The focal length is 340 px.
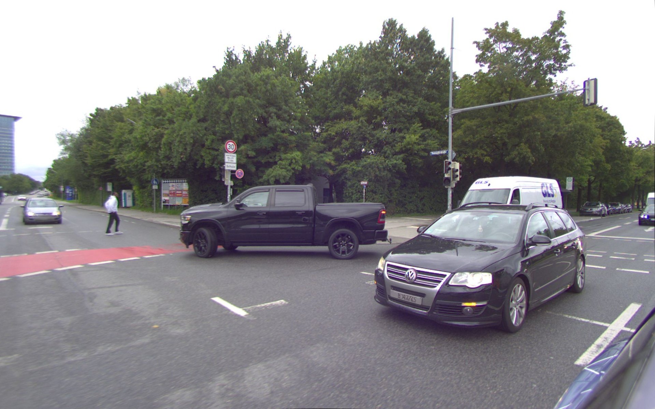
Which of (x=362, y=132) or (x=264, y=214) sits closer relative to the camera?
(x=264, y=214)

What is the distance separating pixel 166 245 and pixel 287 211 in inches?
189

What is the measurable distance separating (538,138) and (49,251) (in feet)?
88.8

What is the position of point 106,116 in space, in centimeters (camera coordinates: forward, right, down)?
(4152, -2659, -999)

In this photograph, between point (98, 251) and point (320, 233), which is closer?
point (320, 233)

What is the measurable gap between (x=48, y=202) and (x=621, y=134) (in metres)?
55.9

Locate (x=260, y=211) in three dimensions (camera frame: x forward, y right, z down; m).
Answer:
(8.94, -1.65, 0.29)

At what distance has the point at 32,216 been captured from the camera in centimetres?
1831

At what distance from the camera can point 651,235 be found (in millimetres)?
14763

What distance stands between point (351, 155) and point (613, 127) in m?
34.8

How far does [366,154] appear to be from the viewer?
25326 mm

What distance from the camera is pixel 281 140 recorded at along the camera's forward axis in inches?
918

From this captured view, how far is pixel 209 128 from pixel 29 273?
1861 centimetres

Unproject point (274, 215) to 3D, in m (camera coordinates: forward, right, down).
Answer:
(9.01, -1.29, 0.39)

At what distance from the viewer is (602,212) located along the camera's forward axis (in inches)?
1452

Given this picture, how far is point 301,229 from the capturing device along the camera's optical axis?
8939mm

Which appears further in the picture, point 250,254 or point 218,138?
point 218,138

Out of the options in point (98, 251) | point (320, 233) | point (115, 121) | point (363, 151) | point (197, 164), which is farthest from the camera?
point (115, 121)

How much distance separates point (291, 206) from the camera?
9036 mm

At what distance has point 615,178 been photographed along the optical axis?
46.1m

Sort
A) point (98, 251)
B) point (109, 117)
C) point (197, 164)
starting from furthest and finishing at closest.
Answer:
1. point (109, 117)
2. point (197, 164)
3. point (98, 251)

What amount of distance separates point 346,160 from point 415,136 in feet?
22.5

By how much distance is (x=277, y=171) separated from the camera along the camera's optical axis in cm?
2226
